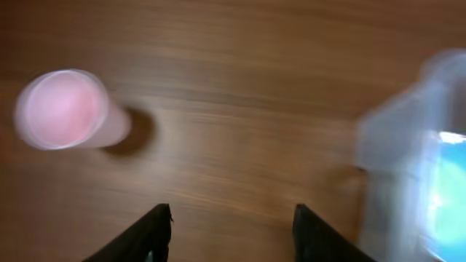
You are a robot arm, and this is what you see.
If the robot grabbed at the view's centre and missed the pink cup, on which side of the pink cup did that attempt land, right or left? right
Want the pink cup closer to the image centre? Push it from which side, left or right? left
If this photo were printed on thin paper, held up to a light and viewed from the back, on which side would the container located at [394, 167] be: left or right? left
